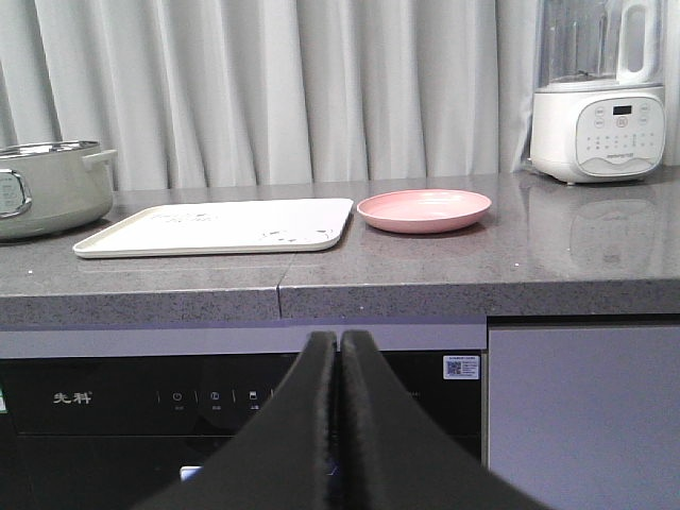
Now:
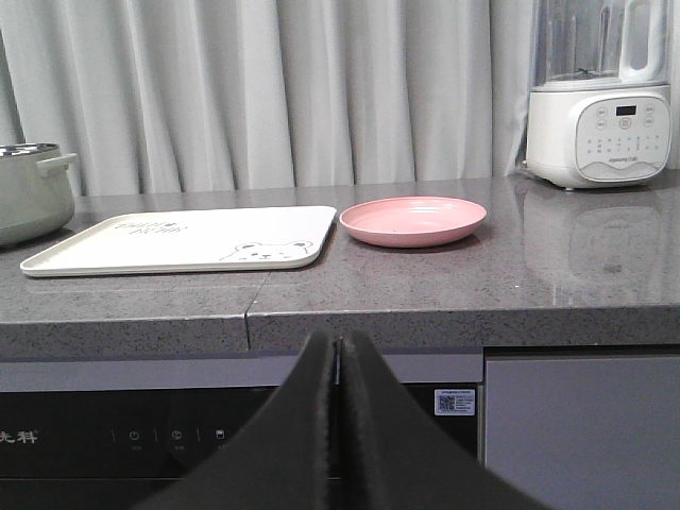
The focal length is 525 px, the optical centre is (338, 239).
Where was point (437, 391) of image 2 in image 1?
[445, 357]
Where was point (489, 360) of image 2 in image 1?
[492, 329]
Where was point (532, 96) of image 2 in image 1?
[536, 96]
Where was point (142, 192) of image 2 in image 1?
[170, 187]
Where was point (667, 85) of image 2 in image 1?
[661, 86]
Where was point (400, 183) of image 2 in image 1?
[411, 178]
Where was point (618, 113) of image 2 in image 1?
[615, 112]
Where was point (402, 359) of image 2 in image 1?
[413, 328]
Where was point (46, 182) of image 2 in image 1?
[89, 175]
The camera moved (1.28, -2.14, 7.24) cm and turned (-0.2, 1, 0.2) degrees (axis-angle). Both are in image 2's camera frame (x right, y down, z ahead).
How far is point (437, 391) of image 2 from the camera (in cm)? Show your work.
Match in image 1: (445, 357)
Lens distortion: small
Without the rotation = (445, 357) rotated by (0.2, -1, -0.2) degrees = (436, 354)
Parallax in y = 354 - 391 = -37 px
Pixels from centre = 354 - 239 = 115 px
Depth = (focal length * move down - pixels from centre * move ahead) / parallax = (525 * (-2.14) - 115 * 7.24) / (-37) = (-1123.5 - 832.6) / (-37) = -1956.1 / (-37) = 52.9 cm
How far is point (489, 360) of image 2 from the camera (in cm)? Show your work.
Match in image 1: (492, 329)
Lens distortion: small
Without the rotation = (492, 329) rotated by (0.2, -1, -0.2) degrees = (482, 326)
Parallax in y = 326 - 360 = -34 px
Pixels from centre = 326 - 239 = 87 px
Depth = (focal length * move down - pixels from centre * move ahead) / parallax = (525 * (-2.14) - 87 * 7.24) / (-34) = (-1123.5 - 629.88) / (-34) = -1753.38 / (-34) = 51.6 cm
